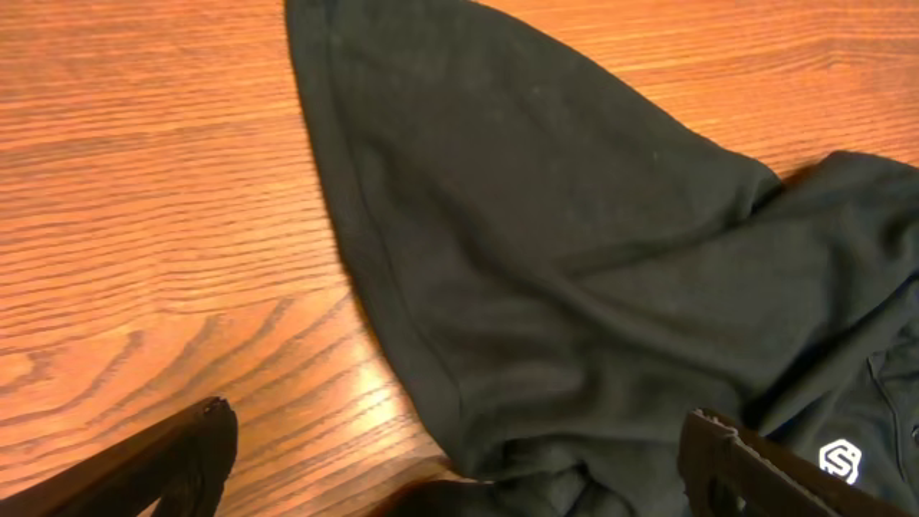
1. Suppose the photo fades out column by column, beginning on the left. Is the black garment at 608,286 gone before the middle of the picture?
no
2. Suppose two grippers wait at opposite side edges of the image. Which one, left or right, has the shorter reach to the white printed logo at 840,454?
right
